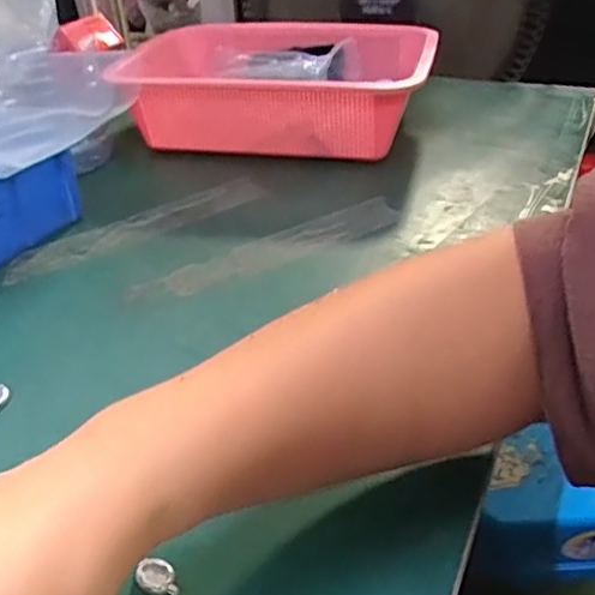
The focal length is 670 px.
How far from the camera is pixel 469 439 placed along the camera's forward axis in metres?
0.274

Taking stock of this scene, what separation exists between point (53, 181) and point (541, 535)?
51.6cm

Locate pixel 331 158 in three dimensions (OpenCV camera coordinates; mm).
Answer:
(31, -128, 627)

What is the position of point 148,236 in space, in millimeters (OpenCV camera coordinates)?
(-115, -47, 516)

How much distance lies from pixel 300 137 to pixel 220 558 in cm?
41.9

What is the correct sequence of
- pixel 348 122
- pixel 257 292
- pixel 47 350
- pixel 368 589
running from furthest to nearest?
pixel 348 122, pixel 257 292, pixel 47 350, pixel 368 589

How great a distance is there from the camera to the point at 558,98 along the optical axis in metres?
0.753

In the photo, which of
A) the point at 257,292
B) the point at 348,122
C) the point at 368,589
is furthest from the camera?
the point at 348,122

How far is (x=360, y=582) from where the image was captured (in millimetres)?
270

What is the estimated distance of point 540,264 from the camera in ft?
0.867

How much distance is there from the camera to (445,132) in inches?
26.79

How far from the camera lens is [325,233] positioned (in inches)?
20.37

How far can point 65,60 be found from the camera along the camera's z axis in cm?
60.4

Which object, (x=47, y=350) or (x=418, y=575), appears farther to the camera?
(x=47, y=350)

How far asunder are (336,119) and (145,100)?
176mm

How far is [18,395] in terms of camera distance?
14.66 inches

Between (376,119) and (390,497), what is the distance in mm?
372

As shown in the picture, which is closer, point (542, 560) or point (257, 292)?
point (257, 292)

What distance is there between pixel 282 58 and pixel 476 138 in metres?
0.212

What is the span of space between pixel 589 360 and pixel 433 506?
10.1cm

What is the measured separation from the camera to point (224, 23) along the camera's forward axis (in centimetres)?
75.2

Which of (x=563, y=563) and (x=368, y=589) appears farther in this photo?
(x=563, y=563)

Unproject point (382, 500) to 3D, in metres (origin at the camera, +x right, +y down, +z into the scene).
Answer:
(0.038, 0.091, 0.300)
